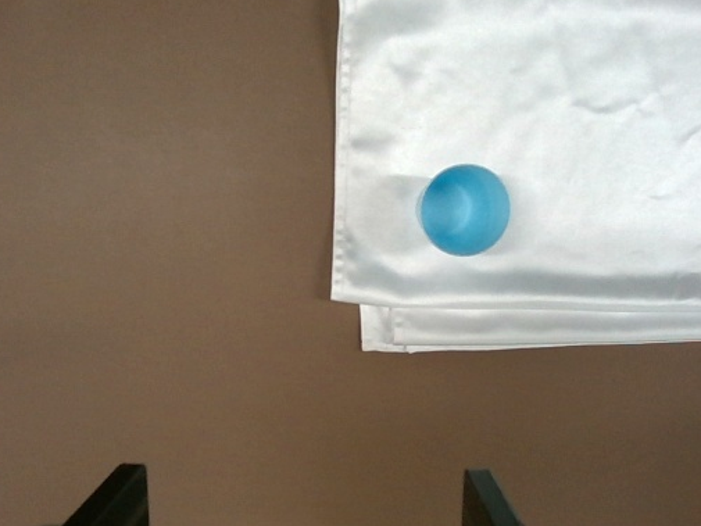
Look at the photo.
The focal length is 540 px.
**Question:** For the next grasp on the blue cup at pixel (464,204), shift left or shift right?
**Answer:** Right!

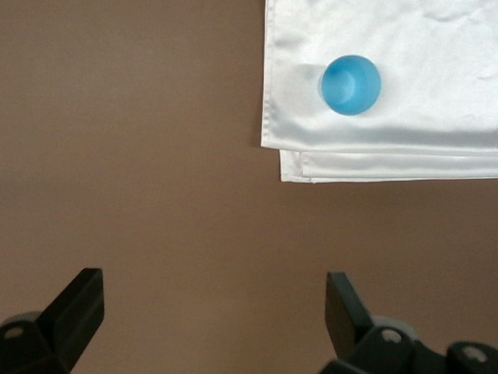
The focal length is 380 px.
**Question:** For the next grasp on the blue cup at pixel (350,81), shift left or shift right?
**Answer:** Right!

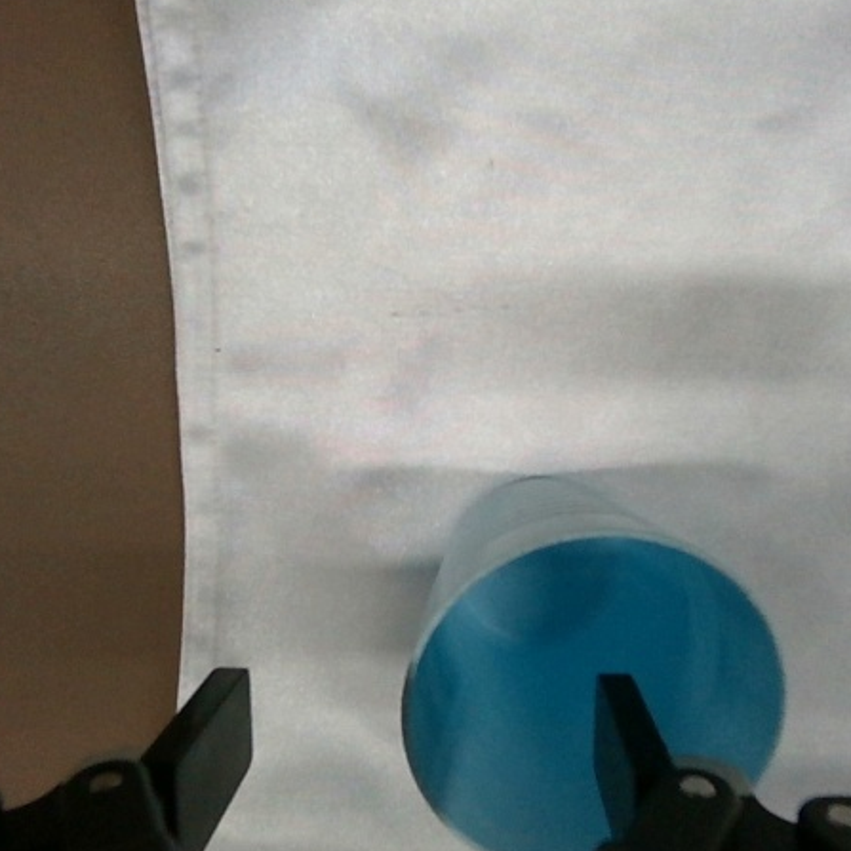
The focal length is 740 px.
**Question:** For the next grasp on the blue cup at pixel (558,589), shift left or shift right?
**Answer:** Right!

